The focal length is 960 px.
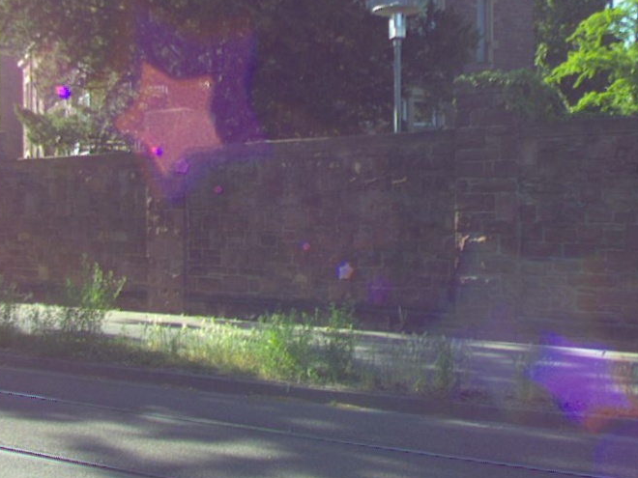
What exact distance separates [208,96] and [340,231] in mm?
9271

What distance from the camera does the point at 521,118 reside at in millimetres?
10445

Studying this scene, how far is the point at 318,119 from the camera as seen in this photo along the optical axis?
1993 cm

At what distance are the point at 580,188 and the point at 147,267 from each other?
6.31 m

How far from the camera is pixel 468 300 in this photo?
35.2 ft

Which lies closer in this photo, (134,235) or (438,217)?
(438,217)

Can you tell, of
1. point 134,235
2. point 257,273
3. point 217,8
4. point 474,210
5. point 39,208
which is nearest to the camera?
point 474,210

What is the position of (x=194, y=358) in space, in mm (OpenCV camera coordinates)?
(-1215, 1131, 9361)

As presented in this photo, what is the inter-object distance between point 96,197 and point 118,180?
528 millimetres

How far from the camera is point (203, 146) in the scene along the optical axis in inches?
528

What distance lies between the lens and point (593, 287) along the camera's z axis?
10044 mm

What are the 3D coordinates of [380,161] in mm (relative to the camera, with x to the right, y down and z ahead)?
(710, -884, 11383)

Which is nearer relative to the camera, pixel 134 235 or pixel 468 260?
pixel 468 260

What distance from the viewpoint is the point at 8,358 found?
32.5 feet

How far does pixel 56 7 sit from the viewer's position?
17.5 meters

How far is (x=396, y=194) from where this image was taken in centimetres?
1130

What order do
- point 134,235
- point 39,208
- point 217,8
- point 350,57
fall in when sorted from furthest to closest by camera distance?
point 350,57 → point 217,8 → point 39,208 → point 134,235

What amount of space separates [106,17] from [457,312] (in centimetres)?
1142

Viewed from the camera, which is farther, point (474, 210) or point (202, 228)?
point (202, 228)

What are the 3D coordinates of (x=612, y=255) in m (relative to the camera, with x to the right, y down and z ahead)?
(2.93, 0.15, 9.96)

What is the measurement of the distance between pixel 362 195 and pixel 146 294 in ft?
12.7

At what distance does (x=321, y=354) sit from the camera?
28.8ft

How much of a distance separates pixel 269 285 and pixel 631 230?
4.56m
